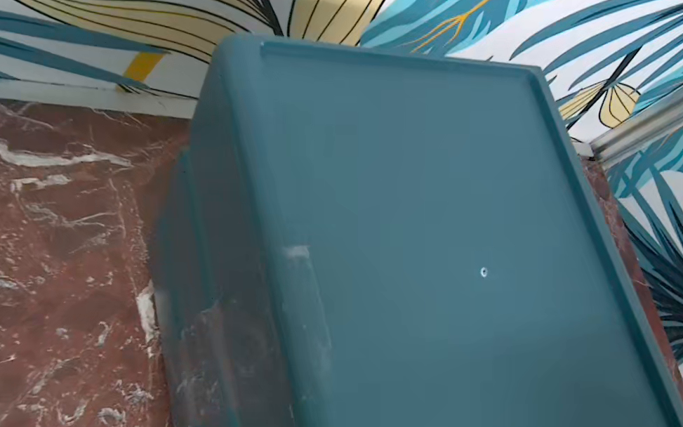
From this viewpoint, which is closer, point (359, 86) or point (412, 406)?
point (412, 406)

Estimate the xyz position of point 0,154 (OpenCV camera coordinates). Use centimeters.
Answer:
(-24.8, -3.9, 32.8)

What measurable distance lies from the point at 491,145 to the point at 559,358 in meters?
0.10

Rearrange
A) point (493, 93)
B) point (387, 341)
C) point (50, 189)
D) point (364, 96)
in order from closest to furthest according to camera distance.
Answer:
point (387, 341), point (364, 96), point (493, 93), point (50, 189)

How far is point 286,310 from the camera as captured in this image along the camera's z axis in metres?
0.15

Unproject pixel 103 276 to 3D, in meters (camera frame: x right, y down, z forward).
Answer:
(-0.174, 0.043, 0.331)

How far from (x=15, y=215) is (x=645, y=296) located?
72.4 cm

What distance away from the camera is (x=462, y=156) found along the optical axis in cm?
21.9

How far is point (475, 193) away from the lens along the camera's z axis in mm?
215

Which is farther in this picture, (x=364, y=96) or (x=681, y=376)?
(x=681, y=376)

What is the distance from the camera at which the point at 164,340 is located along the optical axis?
32.0cm

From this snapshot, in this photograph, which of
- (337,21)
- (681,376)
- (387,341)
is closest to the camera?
(387,341)

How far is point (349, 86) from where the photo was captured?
20.1 centimetres

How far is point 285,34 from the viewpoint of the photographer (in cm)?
40.9

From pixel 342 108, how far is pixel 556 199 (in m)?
0.12

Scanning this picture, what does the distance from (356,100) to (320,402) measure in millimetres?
114

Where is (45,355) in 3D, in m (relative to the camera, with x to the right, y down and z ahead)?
(-0.196, 0.088, 0.295)

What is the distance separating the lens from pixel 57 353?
29.9cm

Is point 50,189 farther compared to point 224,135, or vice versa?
point 50,189

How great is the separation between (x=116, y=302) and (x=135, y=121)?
0.477ft

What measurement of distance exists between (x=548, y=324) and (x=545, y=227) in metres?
0.05

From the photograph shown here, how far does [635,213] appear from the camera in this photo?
2.451 feet

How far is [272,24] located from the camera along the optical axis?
15.62 inches
